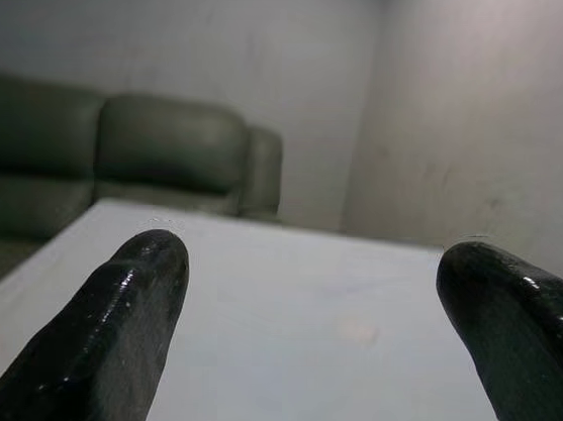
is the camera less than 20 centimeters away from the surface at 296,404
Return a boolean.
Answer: False
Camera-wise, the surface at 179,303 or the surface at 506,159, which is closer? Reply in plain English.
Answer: Between the surface at 179,303 and the surface at 506,159, the one that comes first in depth is the surface at 179,303.
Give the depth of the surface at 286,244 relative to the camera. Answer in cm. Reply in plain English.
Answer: The surface at 286,244 is at a depth of 81.1 centimeters.
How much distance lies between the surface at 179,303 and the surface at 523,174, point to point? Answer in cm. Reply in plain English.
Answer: Between the surface at 179,303 and the surface at 523,174, the distance is 97.0 centimeters.
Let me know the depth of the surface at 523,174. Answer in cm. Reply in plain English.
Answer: Along the camera's viewing axis, the surface at 523,174 is 88.7 centimeters out.
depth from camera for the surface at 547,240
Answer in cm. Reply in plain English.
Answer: The surface at 547,240 appears at a camera distance of 82.0 centimeters.
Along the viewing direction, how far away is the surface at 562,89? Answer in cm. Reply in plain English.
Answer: Along the camera's viewing axis, the surface at 562,89 is 83.2 centimeters out.
